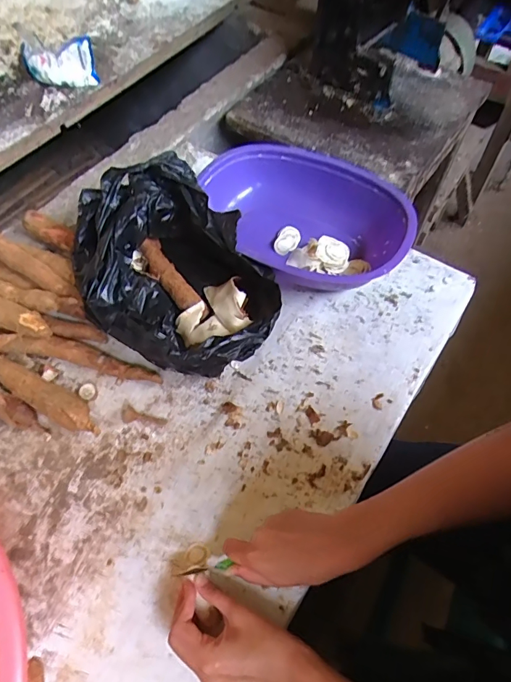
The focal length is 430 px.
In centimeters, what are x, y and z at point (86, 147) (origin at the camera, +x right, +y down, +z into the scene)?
(-59.5, -67.0, 157.2)

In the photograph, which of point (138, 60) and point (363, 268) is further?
point (138, 60)

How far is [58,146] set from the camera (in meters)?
1.529

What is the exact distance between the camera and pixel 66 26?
36.93 inches

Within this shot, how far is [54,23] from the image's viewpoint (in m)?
0.945

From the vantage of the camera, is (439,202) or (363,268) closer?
(363,268)

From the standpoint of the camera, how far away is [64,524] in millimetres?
447

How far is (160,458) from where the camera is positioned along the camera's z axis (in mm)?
484

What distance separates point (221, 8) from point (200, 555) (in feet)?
3.406

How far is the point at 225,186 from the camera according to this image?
65.4 centimetres

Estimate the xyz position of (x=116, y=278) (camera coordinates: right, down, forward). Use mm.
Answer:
(-177, -77, 556)

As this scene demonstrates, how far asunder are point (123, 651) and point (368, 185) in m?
0.624

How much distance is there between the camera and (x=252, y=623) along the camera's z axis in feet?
1.158

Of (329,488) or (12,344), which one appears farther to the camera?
(12,344)

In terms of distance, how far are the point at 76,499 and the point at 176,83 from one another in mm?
1087

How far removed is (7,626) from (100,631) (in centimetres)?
11.0

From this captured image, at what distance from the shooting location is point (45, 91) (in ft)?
2.660

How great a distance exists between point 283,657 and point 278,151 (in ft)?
2.060

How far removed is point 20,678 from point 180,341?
36.8 cm

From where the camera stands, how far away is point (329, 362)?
540 millimetres

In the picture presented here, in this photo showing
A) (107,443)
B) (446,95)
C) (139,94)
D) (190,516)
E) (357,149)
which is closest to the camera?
(190,516)

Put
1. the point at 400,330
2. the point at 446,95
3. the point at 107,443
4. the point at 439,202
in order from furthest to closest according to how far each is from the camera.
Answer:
the point at 439,202 → the point at 446,95 → the point at 400,330 → the point at 107,443

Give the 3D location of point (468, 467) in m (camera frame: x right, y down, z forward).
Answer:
(0.167, 0.101, 0.327)
